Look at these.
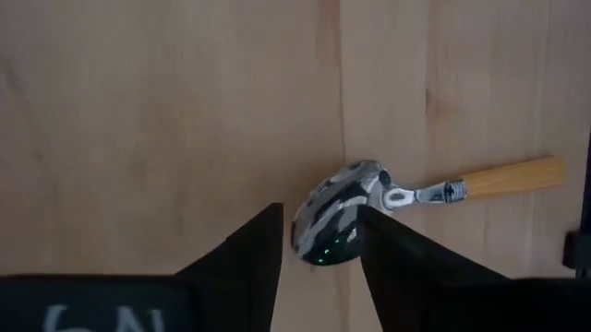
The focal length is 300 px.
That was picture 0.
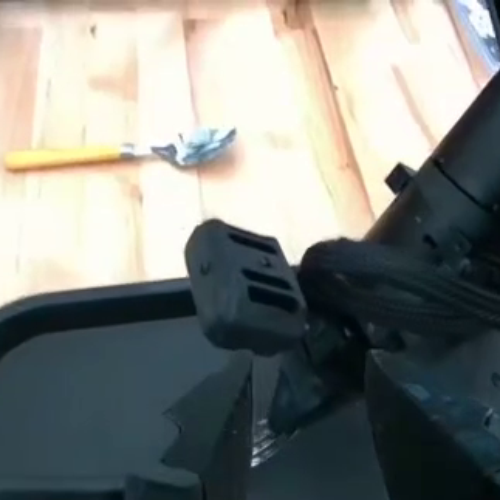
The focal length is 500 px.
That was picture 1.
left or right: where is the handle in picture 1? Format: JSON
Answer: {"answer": "left"}
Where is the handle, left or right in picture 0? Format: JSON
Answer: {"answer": "right"}
